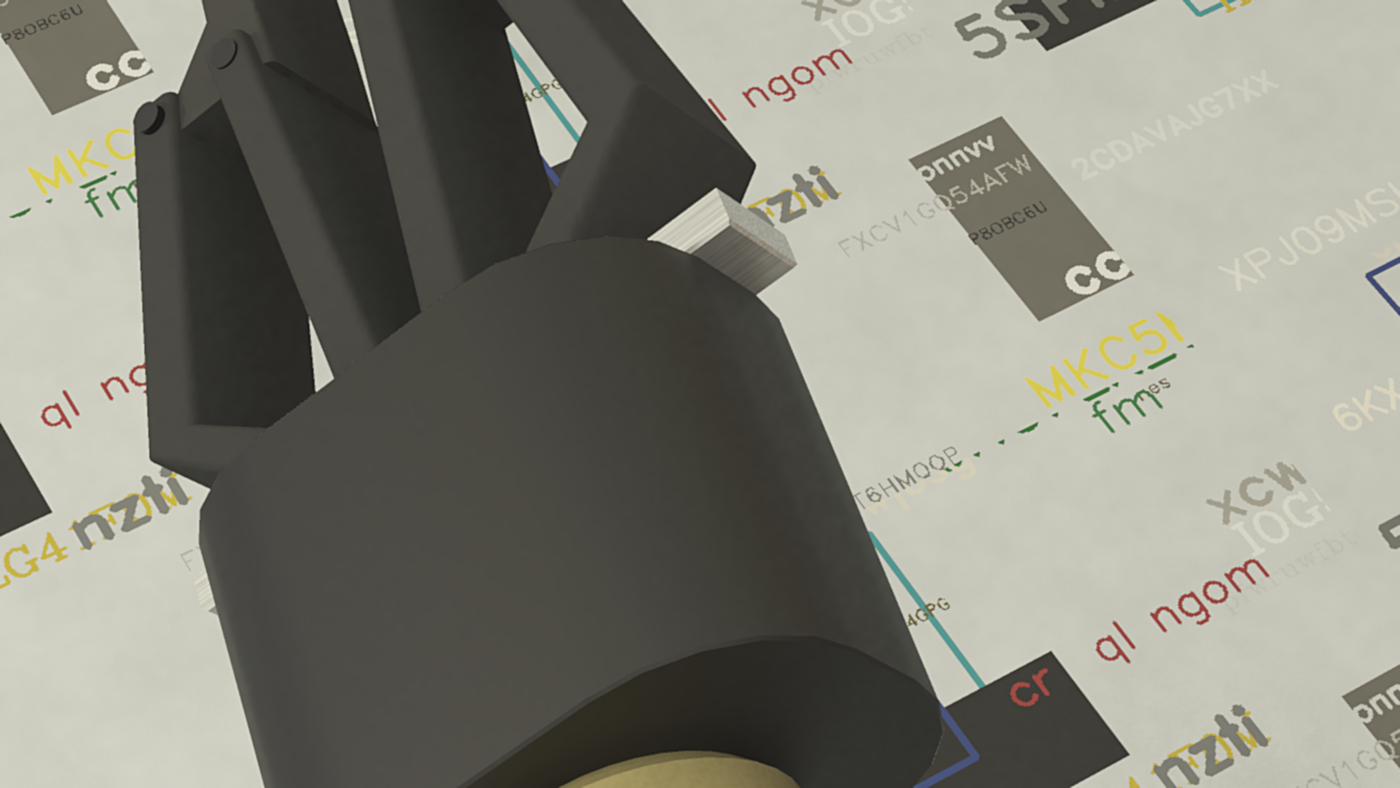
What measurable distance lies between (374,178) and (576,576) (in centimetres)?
10.9

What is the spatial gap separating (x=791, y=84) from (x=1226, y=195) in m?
0.213

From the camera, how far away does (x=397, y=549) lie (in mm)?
385

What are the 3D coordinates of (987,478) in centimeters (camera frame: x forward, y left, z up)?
(145.8, -12.7, -3.7)

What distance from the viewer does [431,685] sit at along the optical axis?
1.228 feet

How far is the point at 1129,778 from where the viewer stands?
4.509ft

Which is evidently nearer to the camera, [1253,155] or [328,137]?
[328,137]

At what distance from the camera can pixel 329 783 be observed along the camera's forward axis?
379 millimetres

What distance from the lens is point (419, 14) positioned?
445mm

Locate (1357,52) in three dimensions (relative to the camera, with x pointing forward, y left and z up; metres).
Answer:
(1.603, -0.318, 0.165)

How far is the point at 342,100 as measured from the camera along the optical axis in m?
0.466

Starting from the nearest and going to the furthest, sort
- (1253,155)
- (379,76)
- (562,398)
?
(562,398) → (379,76) → (1253,155)

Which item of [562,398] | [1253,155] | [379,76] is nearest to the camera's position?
[562,398]

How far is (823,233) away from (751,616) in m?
1.177

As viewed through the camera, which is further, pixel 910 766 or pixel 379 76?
pixel 379 76

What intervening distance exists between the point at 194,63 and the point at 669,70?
7.3 cm

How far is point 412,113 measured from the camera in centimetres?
43.0

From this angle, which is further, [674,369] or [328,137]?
[328,137]

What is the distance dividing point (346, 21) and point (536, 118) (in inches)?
4.36

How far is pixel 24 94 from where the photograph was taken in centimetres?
157.4

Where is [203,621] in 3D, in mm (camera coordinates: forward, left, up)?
(1410, 211, -97)

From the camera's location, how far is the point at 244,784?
1.366m

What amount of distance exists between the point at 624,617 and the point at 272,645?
0.052 m
